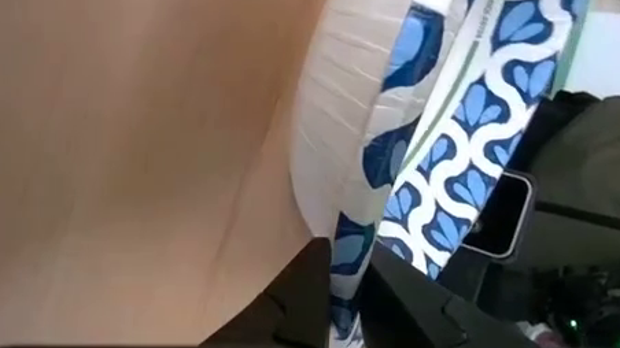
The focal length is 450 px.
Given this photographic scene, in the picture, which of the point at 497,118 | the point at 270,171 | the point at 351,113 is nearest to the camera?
the point at 351,113

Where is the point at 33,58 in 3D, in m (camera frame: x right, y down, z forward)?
(-0.052, -0.022, 0.083)

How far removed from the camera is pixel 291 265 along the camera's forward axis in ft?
0.288

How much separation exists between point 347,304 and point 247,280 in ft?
0.205

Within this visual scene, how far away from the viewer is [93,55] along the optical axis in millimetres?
91

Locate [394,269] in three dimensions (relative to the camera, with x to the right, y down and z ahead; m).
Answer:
(0.017, 0.019, 0.087)

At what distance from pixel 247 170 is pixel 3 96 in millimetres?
67

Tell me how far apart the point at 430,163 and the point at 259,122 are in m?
0.084

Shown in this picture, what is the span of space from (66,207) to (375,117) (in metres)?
0.067

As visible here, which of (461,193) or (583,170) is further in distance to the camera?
(583,170)

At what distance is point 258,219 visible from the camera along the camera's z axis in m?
0.144

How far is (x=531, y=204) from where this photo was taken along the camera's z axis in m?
0.217

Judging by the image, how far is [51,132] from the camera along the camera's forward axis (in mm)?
88

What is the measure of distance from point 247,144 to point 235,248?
0.109 feet

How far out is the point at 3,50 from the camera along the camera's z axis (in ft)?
0.259

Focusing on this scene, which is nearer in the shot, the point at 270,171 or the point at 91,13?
the point at 91,13

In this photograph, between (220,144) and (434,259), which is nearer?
(220,144)

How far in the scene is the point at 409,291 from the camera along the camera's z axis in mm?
76

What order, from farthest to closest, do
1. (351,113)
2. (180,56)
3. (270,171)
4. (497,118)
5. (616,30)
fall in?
1. (616,30)
2. (497,118)
3. (270,171)
4. (180,56)
5. (351,113)

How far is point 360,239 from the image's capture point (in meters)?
0.087

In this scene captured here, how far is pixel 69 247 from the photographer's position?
97mm

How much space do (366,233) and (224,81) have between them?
60 millimetres

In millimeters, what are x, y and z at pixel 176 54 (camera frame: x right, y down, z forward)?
(-32, -29, 106)
